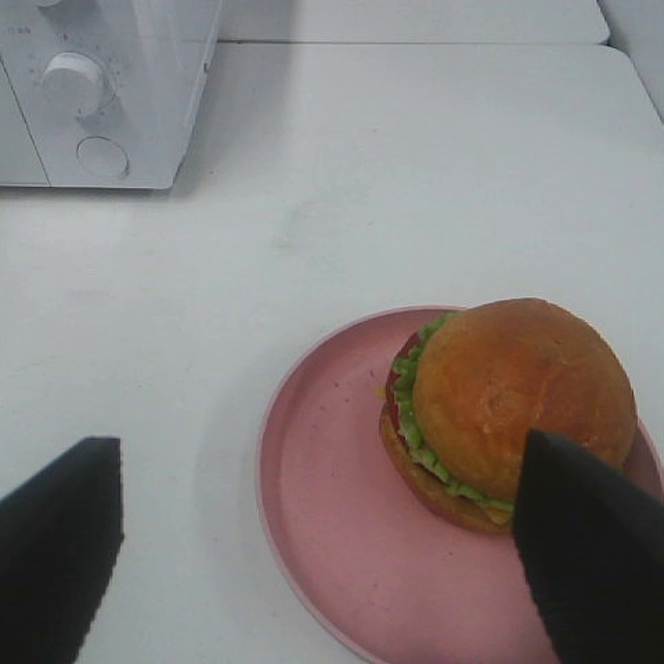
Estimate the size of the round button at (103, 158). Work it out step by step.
Physical size ≈ 3.5 cm
Opposite edges: (79, 158), (127, 158)
Size in the image = 127 - 79 = 48 px
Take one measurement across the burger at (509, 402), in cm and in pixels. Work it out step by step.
Physical size ≈ 11.9 cm
Opposite edges: (396, 467), (608, 347)
Size in the image = √((608 - 396)² + (467 - 347)²) = 244 px
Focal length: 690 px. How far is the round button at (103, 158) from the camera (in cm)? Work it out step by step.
Distance = focal length × physical size / size in the image = 690 × 3.5 / 48 = 50.3 cm
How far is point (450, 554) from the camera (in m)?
0.356
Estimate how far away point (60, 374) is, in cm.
43.3
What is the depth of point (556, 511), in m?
0.104
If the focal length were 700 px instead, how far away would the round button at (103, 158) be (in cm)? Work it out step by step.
Distance = focal length × physical size / size in the image = 700 × 3.5 / 48 = 51.0 cm
